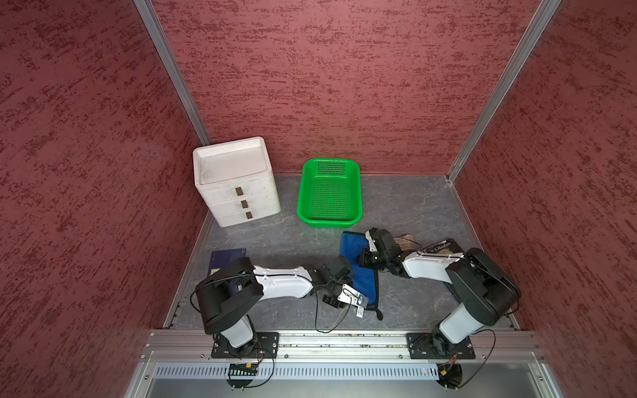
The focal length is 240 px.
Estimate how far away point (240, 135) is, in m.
1.088
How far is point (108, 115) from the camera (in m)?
0.616
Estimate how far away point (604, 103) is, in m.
0.586
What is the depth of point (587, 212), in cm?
62.3
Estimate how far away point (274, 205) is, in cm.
103.7
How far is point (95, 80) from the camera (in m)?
0.581
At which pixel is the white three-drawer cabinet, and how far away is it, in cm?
(235, 178), 88.0 cm
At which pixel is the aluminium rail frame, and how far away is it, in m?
(506, 364), 0.770 m
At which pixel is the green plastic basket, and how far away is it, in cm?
(330, 191), 115.2 cm
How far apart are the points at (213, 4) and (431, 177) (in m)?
1.124
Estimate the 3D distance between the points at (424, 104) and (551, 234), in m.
0.610
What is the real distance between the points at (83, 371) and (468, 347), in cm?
103.0
